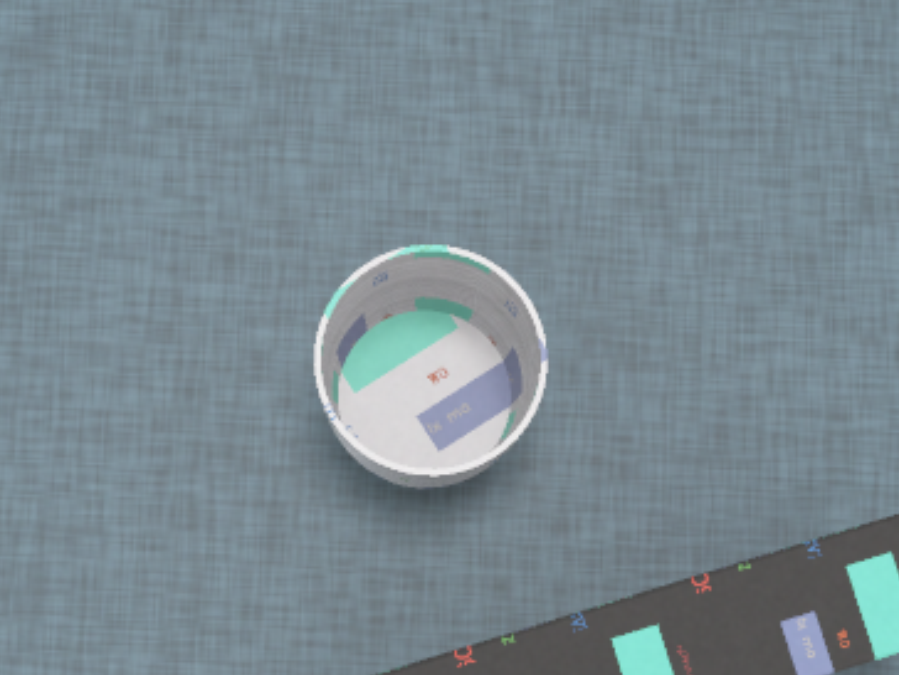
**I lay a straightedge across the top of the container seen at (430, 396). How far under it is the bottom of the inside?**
approx. 2.6 inches

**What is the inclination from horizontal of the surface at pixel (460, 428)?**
approx. 0 deg

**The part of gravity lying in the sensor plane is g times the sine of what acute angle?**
approx. 10 deg

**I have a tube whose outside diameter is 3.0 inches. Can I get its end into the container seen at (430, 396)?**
no

